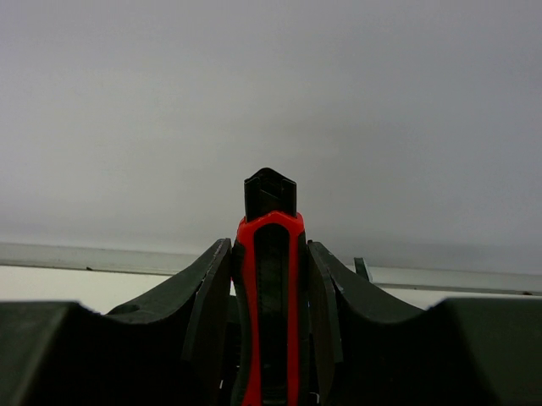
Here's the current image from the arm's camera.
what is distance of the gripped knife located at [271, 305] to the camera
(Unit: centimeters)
14.2 centimeters
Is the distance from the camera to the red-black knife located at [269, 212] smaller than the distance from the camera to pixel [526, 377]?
no
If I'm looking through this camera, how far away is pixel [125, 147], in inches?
10.9 inches
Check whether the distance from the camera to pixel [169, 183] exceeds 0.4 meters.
no
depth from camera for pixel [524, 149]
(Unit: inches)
10.4 inches
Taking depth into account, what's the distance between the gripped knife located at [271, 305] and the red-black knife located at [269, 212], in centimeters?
4.1 centimeters
